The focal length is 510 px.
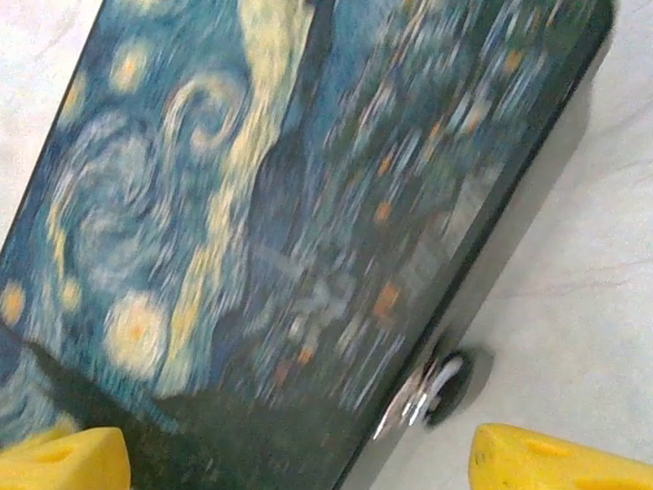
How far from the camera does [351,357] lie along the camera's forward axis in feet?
0.469

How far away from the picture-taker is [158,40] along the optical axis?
0.186 metres

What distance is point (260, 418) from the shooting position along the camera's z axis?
0.153 m

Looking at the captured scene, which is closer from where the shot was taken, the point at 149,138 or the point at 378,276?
the point at 378,276

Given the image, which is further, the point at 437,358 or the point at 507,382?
the point at 507,382

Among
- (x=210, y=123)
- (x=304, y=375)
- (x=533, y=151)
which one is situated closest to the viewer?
(x=533, y=151)

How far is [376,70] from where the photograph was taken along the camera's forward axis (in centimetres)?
14.6

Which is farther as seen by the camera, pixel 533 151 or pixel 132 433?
pixel 132 433

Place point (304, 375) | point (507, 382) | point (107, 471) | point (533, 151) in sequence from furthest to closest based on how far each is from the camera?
point (507, 382) > point (304, 375) > point (533, 151) > point (107, 471)

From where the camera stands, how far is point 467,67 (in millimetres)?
135

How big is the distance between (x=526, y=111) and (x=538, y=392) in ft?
0.400

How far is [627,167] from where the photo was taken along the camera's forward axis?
199 millimetres

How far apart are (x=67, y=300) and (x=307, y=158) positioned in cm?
11.6

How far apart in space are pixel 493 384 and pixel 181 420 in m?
0.124

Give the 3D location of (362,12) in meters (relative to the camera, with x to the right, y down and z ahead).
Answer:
(0.010, -0.067, 0.150)

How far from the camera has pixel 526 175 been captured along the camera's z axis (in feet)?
0.432

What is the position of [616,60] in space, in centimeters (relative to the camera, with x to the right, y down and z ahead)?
(11.1, -7.1, 20.5)

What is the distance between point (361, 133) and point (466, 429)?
0.135 metres

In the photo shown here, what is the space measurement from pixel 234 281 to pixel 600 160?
5.80 inches

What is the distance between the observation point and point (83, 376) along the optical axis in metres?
0.187

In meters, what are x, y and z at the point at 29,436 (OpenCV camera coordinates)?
(-0.123, 0.079, 0.197)

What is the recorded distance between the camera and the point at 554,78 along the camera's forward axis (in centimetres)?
12.6

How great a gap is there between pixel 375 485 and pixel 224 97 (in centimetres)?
17.5
